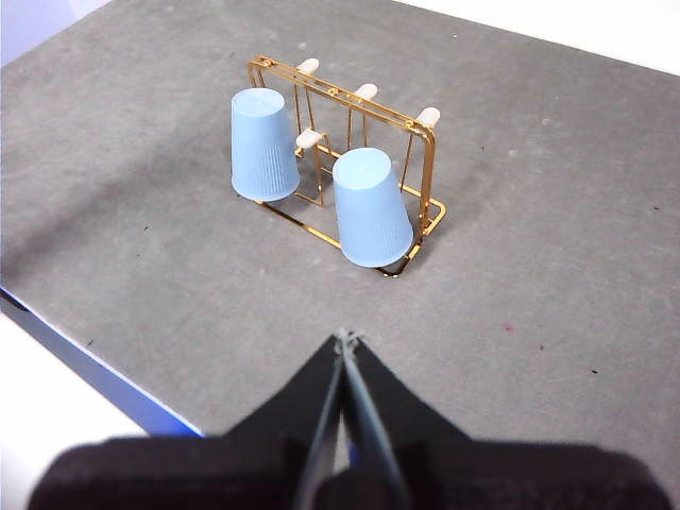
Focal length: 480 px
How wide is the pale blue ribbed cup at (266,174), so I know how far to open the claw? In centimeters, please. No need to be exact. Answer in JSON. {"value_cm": 6}
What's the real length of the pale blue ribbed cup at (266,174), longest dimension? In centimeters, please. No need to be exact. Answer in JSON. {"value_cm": 12}
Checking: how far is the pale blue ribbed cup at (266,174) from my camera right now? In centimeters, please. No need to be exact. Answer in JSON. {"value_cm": 51}
